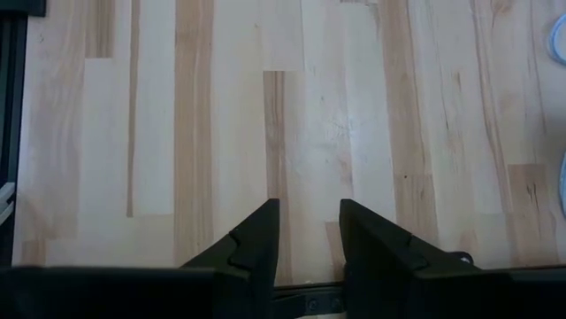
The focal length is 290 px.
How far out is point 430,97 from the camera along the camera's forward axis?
314 millimetres

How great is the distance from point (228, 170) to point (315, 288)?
5.61 inches

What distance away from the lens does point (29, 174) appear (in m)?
0.268

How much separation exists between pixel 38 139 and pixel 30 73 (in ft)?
0.221

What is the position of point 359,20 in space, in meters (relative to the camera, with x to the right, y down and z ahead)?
(0.085, -0.156, 0.318)

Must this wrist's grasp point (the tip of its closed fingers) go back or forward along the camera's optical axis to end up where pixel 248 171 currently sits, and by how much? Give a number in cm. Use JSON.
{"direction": "forward", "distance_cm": 17.8}

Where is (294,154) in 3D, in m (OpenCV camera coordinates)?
(0.011, -0.007, 0.293)

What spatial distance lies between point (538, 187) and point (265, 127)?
306 millimetres

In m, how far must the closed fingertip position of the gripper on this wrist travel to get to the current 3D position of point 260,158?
0.185

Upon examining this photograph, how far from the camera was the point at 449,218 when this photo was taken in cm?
30.0

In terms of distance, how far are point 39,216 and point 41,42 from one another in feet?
0.564

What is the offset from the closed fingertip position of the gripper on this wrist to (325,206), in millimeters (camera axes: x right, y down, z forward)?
(32, 26, 181)

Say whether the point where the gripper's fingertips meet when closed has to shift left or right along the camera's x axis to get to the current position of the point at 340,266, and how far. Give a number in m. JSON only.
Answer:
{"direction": "right", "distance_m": 0.047}

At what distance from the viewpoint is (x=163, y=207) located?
0.276m

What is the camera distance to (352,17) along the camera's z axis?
0.318 meters

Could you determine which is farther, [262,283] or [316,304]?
[316,304]

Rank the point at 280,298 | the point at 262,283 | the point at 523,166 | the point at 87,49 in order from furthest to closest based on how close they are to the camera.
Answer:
the point at 523,166, the point at 87,49, the point at 280,298, the point at 262,283

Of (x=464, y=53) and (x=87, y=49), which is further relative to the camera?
(x=464, y=53)

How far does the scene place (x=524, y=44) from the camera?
333 mm

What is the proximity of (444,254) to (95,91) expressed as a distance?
1.067ft

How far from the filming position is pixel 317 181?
292mm

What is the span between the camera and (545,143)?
32.0 cm

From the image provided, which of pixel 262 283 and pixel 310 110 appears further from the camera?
pixel 310 110

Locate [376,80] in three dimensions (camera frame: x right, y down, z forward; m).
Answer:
(0.101, -0.088, 0.311)

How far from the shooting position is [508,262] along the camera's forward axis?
0.300 metres

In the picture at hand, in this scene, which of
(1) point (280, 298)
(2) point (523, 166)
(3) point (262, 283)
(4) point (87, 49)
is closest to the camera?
(3) point (262, 283)

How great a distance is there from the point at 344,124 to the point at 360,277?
0.232 m
